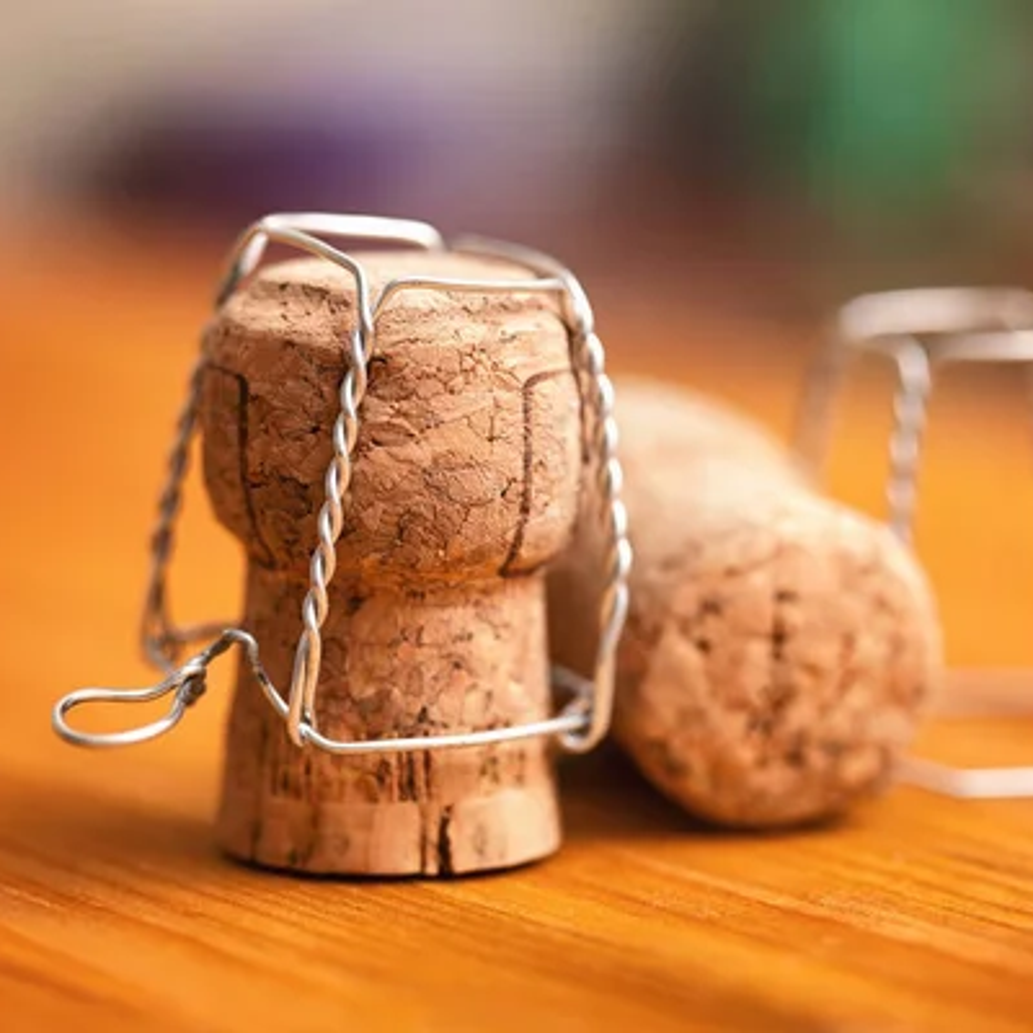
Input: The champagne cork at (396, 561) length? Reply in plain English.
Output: Along its longest axis, the champagne cork at (396, 561) measures 0.049 m.
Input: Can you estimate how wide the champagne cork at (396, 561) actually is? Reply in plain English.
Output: To grasp the champagne cork at (396, 561), the gripper must open about 0.025 m.
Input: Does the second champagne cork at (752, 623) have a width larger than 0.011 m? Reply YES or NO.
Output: YES.
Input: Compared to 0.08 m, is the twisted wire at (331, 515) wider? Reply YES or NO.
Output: NO.
